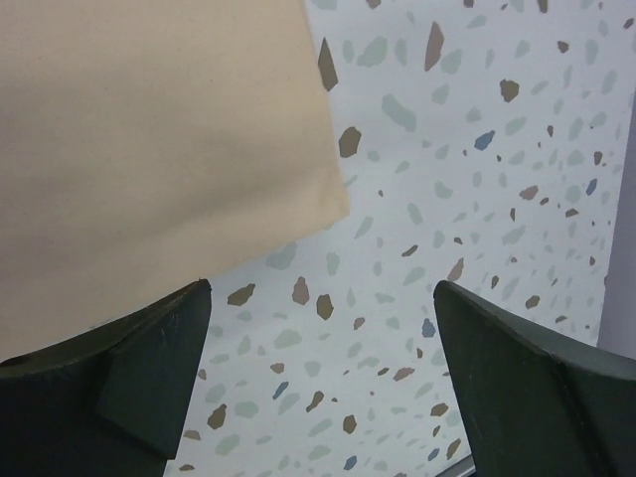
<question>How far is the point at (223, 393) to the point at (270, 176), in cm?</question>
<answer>14.6</answer>
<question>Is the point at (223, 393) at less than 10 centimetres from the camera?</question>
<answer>no</answer>
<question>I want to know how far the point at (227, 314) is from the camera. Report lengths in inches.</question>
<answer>9.5</answer>
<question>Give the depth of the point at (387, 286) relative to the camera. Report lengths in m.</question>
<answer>0.289</answer>
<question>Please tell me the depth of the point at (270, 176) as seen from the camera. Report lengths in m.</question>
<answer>0.224</answer>
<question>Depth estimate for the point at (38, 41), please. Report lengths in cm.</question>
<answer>16.3</answer>
